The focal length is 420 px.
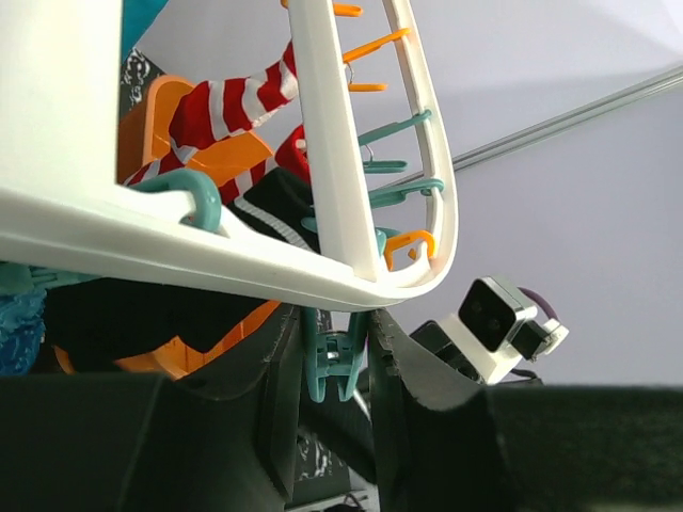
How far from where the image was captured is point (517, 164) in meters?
1.029

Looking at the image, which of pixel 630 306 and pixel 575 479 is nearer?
pixel 575 479

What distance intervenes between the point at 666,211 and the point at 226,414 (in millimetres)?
1075

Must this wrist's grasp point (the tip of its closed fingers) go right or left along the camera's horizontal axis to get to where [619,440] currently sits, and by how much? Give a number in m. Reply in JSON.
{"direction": "right", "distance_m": 0.023}

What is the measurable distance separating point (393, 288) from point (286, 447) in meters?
0.048

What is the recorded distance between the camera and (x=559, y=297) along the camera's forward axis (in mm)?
893

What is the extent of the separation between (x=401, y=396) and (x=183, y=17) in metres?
0.786

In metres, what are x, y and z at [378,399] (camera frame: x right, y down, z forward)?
(0.008, 0.034, 0.101)

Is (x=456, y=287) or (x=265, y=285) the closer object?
(x=265, y=285)

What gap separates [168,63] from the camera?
749mm

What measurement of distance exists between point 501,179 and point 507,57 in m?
0.297

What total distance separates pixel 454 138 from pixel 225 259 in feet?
3.389

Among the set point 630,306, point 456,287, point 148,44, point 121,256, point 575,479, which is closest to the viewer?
point 575,479

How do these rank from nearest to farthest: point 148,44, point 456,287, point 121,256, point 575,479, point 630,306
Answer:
1. point 575,479
2. point 121,256
3. point 148,44
4. point 630,306
5. point 456,287

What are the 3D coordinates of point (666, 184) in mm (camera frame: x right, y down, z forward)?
(691, -162, 879)

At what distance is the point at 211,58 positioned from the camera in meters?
0.748

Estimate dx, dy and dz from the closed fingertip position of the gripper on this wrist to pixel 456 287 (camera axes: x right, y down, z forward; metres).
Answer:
(0.269, 0.046, 0.837)

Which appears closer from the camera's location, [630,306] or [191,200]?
[191,200]

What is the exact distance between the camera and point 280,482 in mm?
88

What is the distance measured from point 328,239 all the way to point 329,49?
63mm

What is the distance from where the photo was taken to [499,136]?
103.4cm

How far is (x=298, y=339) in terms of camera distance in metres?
0.115

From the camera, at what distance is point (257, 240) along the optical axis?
79 mm

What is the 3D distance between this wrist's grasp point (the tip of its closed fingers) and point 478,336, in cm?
17.7

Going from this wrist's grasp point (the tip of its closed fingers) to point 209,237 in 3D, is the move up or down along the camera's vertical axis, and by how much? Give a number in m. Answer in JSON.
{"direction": "up", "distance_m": 0.023}

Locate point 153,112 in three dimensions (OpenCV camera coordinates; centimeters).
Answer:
(-25.2, -19.5, 54.7)

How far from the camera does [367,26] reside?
727 millimetres
